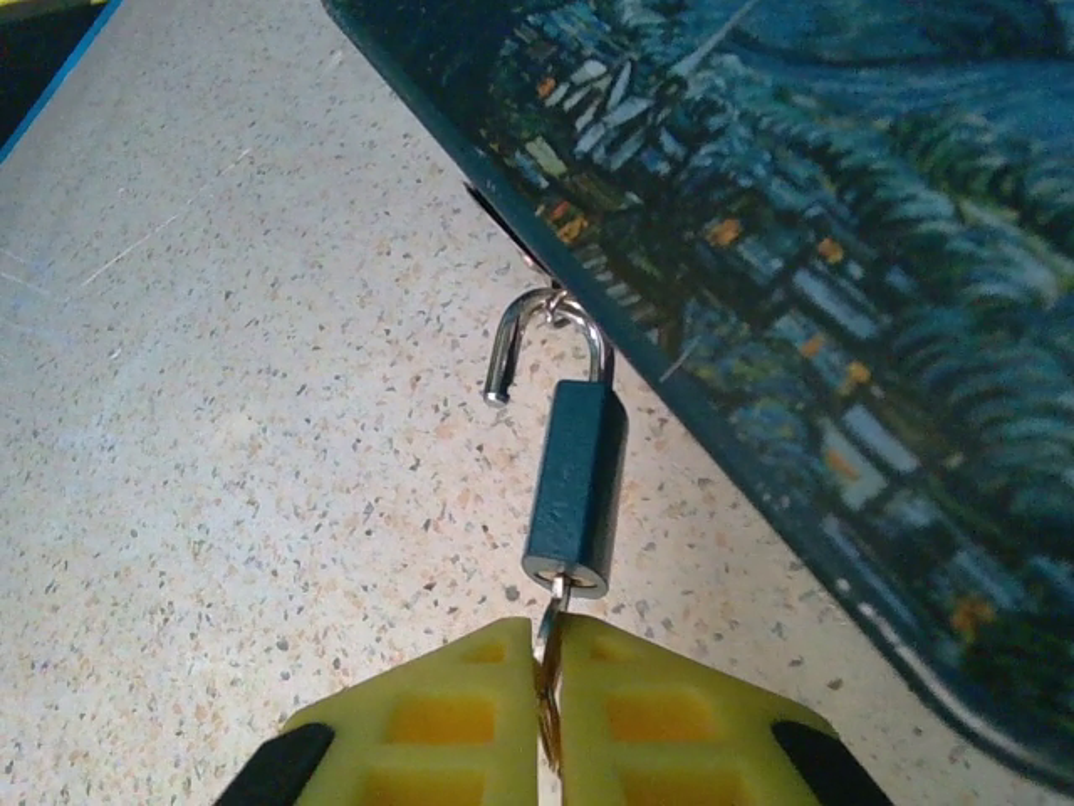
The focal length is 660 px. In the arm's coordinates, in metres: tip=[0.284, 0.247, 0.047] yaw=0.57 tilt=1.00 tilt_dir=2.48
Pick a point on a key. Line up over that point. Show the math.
Key: pixel (551, 647)
Where the gripper would land: (645, 672)
Offset right in the picture ≈ 0.005 m (measured in the arm's xy plane; from this camera angle, the point appears left of the landing spot)
Offset up in the picture ≈ 0.000 m
Picture right, in the arm's axes = (cos(yaw), sin(yaw)) = (cos(0.57), sin(0.57)) = (0.842, 0.540)
Picture up, in the arm's axes = (-sin(yaw), cos(yaw)) = (-0.540, 0.842)
Move = offset right · picture right + offset up · picture up = 0.005 · (0.842, 0.540) + 0.000 · (-0.540, 0.842) = (0.004, 0.003) m
Goal = tip + move = (0.284, 0.247) + (0.004, 0.003) = (0.288, 0.250) m
Length of the move = √(0.004² + 0.003²) = 0.005 m
Lined up before moving (within 0.02 m)? 0.005 < 0.02, so yes
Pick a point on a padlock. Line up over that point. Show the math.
Padlock: pixel (574, 479)
Where the gripper would land: (645, 672)
Offset right in the picture ≈ 0.010 m (measured in the arm's xy plane; from this camera angle, the point appears left of the landing spot)
Offset up in the picture ≈ 0.021 m
Picture right, in the arm's axes = (cos(yaw), sin(yaw)) = (cos(0.57), sin(0.57)) = (0.842, 0.540)
Picture up, in the arm's axes = (-sin(yaw), cos(yaw)) = (-0.540, 0.842)
Move = offset right · picture right + offset up · picture up = 0.010 · (0.842, 0.540) + 0.021 · (-0.540, 0.842) = (-0.003, 0.023) m
Goal = tip + move = (0.284, 0.247) + (-0.003, 0.023) = (0.281, 0.270) m
Length of the move = √((-0.003)² + 0.023²) = 0.023 m
Lined up before moving (within 0.02 m)? 0.023 ≥ 0.02, so no
